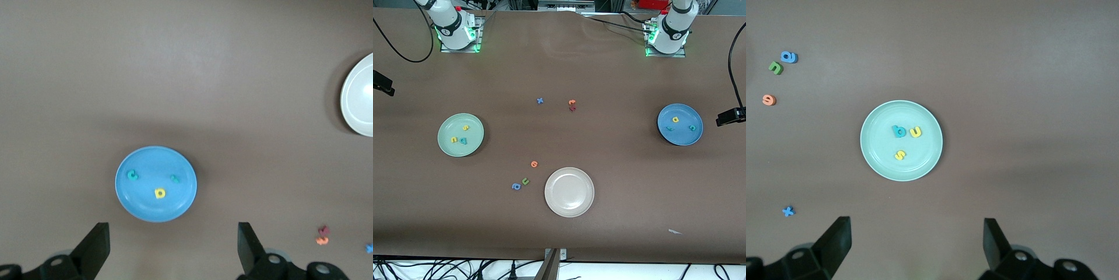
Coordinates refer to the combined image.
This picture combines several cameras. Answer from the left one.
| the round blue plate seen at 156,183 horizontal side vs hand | left |
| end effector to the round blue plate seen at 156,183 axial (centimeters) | 39.9 |
